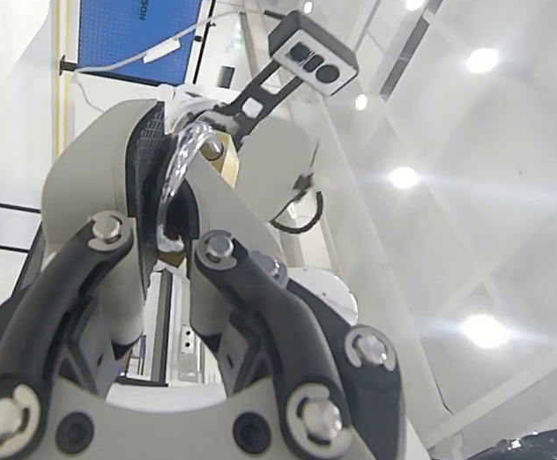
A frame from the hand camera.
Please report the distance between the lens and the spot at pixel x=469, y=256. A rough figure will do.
Around 818 cm.

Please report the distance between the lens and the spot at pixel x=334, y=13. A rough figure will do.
Around 1053 cm.

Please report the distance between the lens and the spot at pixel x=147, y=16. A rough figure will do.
Around 283 cm.

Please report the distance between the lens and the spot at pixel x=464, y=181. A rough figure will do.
Around 829 cm.

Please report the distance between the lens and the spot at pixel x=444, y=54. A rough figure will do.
Around 845 cm.

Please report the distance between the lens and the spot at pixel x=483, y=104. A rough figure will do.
Around 793 cm.

